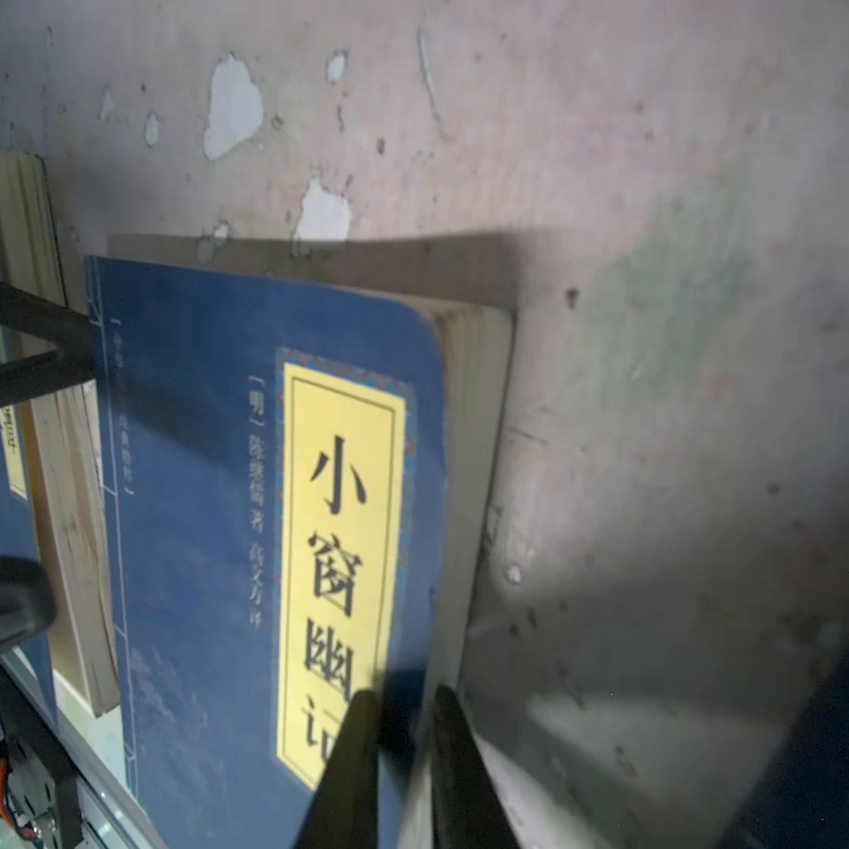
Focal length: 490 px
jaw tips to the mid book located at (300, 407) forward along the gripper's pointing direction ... 0.8 inches
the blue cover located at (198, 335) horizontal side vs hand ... Left
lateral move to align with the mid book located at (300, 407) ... 0.6 inches to the left
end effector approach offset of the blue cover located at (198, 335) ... 1.7 inches
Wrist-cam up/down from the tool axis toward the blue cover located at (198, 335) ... Up
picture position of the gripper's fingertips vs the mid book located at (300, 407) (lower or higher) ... Lower
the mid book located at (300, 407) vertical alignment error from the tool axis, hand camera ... 2.0 inches up
